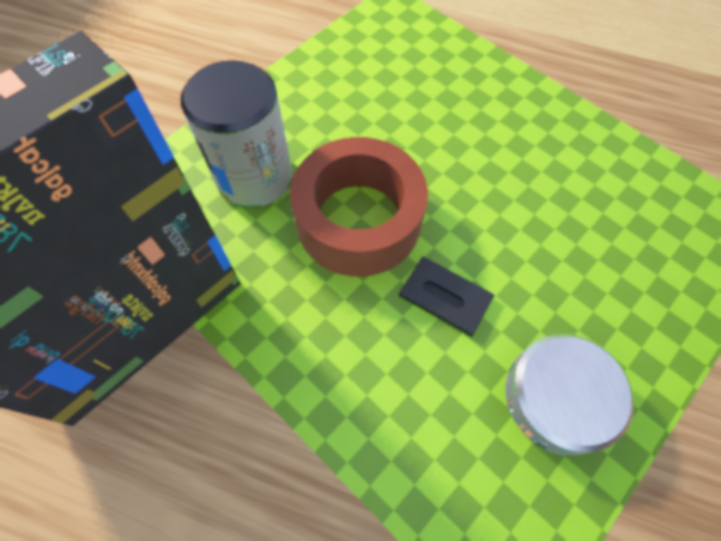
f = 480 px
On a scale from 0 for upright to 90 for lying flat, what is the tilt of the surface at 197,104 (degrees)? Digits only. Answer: 90
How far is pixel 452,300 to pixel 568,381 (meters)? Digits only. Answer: 0.109
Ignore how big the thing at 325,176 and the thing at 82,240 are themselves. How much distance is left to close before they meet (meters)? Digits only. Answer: 0.063
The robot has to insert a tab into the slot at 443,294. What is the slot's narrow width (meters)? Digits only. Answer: 0.012
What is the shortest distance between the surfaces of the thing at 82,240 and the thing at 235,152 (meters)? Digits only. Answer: 0.052
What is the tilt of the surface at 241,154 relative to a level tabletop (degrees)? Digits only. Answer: 90
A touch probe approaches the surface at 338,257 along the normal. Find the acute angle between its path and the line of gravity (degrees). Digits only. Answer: 90
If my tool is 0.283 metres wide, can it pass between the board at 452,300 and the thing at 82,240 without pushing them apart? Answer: nope
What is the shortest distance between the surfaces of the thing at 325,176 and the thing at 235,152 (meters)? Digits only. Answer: 0.016
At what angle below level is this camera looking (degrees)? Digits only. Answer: 65
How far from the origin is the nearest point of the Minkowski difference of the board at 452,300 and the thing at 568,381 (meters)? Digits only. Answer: 0.037
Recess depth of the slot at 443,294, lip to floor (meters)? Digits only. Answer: 0.005
